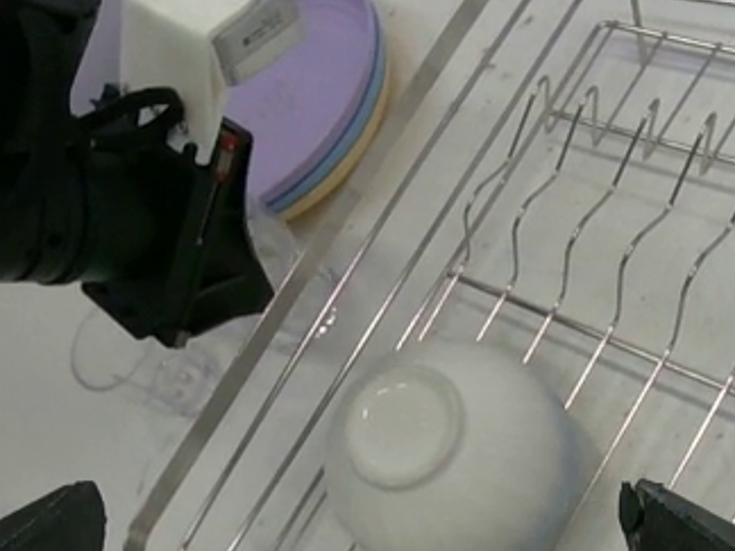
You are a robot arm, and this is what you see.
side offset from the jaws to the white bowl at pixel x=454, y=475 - 3.8 centimeters to the right
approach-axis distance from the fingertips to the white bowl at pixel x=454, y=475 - 12.0 centimeters
